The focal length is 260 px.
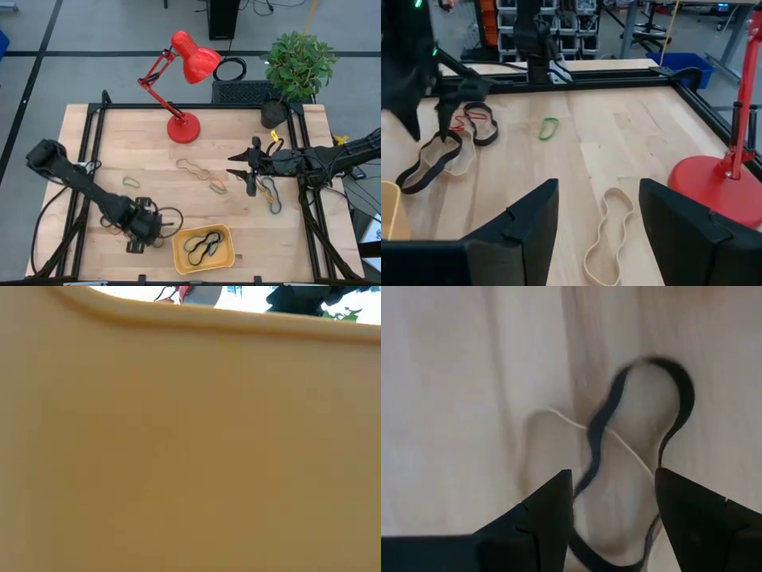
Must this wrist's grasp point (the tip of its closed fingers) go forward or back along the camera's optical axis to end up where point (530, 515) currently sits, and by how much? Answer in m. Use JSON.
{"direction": "back", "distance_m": 0.041}

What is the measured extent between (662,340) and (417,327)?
0.501ft

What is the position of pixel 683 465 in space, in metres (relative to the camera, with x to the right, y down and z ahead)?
(0.079, 0.026, 0.174)

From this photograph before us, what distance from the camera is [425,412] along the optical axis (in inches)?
6.64

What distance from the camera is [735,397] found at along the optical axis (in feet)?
0.55

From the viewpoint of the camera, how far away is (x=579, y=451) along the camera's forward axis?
172 mm

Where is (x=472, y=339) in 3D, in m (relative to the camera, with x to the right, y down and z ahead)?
(-0.061, -0.055, 0.163)

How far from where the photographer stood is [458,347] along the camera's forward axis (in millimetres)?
164

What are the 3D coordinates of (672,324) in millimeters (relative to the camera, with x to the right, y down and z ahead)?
(65, -67, 162)

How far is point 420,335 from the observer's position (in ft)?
0.53

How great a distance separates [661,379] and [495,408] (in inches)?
4.33

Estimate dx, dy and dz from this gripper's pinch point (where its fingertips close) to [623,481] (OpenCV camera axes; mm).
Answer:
(19, 16, 67)

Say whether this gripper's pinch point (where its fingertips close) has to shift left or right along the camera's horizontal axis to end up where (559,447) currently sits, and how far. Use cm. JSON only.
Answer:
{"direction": "left", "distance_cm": 2.5}

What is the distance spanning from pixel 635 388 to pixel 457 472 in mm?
130

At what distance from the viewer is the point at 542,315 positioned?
0.529 feet

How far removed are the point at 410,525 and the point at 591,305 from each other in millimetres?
187

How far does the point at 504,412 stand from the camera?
169 millimetres

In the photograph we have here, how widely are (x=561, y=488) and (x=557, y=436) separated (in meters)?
0.09

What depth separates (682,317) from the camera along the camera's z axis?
0.16 m

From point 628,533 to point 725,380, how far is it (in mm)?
125

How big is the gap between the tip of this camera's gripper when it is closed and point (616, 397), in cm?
7.3

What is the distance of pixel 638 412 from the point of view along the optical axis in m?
0.17
